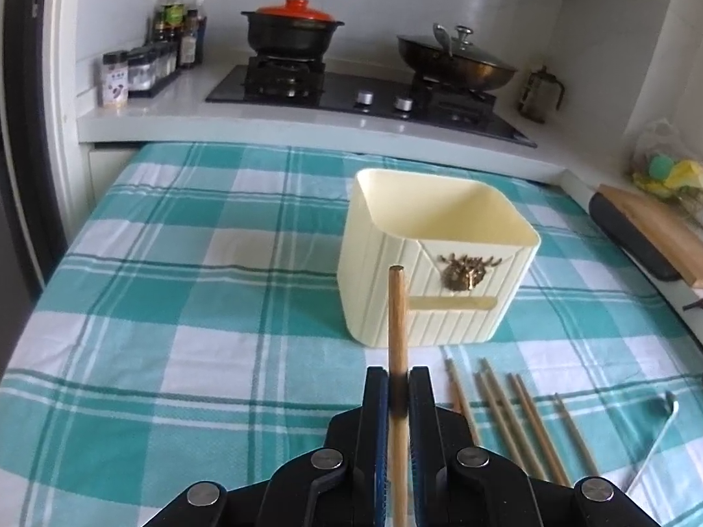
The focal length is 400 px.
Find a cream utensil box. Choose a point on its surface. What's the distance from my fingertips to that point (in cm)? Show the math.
Where the fingertips would meet: at (392, 381), depth: about 13.1 cm
Cream utensil box: at (463, 247), depth: about 31.8 cm
Forward = object depth - fingertip depth = 31.8 - 13.1 = 18.7 cm
Right of the fingertips: about 5.6 cm
Down from the fingertips: about -5.9 cm
Distance = sqrt(forward^2 + right^2 + down^2) = sqrt(18.7^2 + 5.6^2 + (-5.9)^2) = 20.4 cm
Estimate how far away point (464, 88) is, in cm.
90.2
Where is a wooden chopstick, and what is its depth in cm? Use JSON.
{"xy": [557, 472], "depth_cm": 29.7}
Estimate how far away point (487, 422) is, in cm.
33.4
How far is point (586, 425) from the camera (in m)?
0.35
